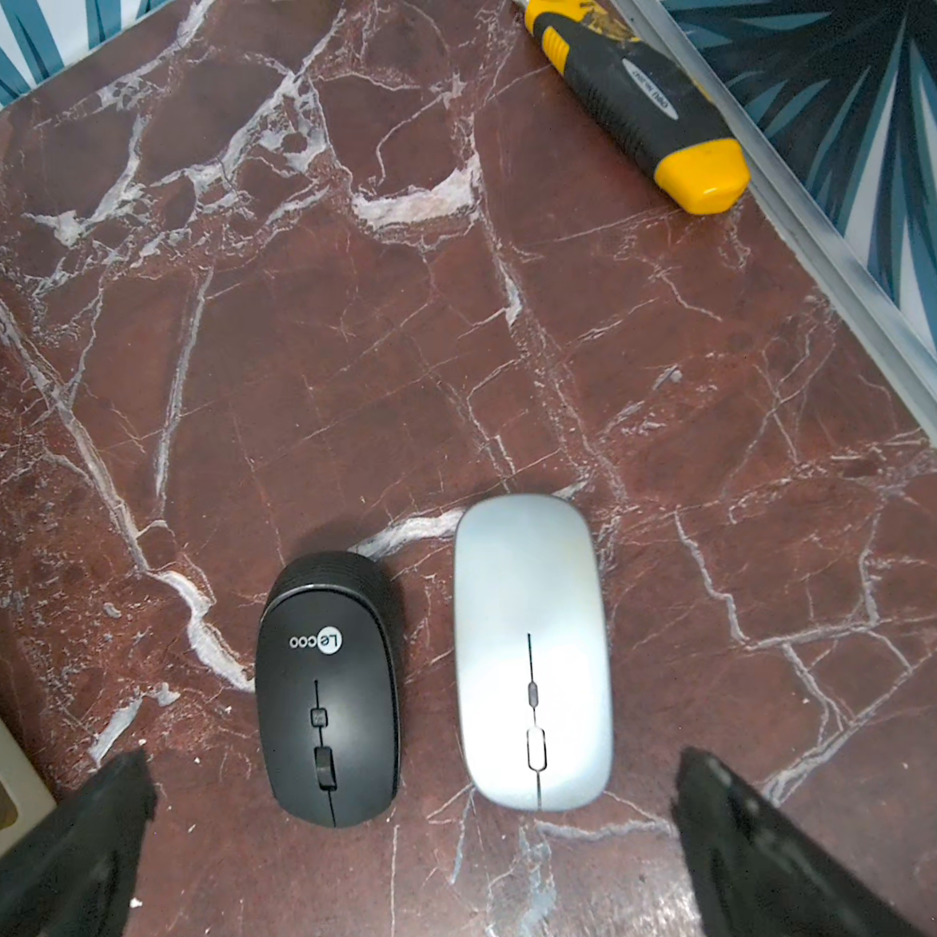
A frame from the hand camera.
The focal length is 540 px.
Question: Does a 40 mm opening suffice to grasp the black mouse near (329, 690) across its width?
Answer: No.

Question: Which one is closer up, the yellow-and-black utility knife or the silver mouse near (532, 651)? Answer in a sentence.
Answer: Depth-wise, of the yellow-and-black utility knife and the silver mouse near (532, 651), the nearer is the silver mouse.

Question: Depth to the black mouse near (329, 690), please. Report lengths in millimeters. Answer in a sentence.
Answer: From where the picture was taken, the black mouse near (329, 690) is about 205 mm away.

